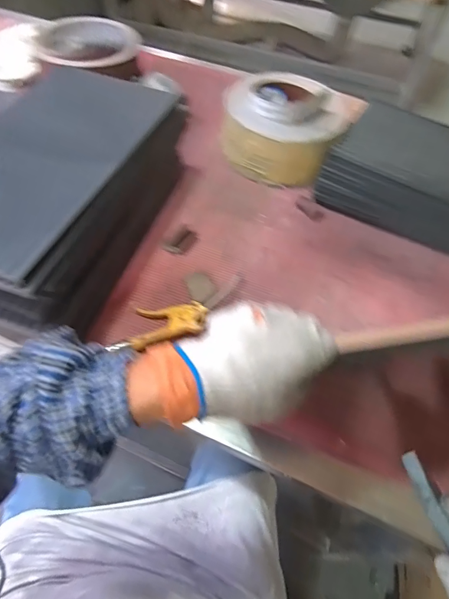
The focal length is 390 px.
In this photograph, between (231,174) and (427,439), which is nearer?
(427,439)

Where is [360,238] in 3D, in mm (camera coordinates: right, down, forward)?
(264, -124, 746)

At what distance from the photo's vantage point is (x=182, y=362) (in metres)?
0.291

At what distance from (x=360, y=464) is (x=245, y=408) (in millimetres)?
317

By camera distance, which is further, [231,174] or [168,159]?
[231,174]

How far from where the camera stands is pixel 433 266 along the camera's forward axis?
0.721 metres

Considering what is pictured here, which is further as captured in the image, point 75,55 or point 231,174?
point 75,55

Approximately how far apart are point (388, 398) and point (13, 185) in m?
0.640

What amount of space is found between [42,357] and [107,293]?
1.229ft

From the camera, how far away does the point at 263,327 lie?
1.013ft

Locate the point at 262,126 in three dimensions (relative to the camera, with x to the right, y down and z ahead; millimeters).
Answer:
(75, -345, 743)

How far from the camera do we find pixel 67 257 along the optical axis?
1.599 ft

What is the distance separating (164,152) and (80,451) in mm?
533

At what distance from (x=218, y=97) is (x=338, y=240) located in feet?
1.510

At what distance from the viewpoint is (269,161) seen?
31.07 inches

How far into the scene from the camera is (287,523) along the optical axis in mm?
1237

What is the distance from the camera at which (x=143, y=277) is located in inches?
26.73

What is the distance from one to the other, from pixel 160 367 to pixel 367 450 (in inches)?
14.74

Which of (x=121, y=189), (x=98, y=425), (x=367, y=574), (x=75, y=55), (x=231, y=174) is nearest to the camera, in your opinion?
(x=98, y=425)

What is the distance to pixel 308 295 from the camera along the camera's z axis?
0.665 metres

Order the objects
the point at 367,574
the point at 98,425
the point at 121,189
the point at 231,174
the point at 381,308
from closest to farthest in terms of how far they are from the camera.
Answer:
the point at 98,425 → the point at 121,189 → the point at 381,308 → the point at 231,174 → the point at 367,574

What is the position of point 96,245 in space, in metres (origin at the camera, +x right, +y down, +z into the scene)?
(-0.182, -0.081, 0.545)

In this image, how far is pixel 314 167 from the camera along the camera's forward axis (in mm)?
792
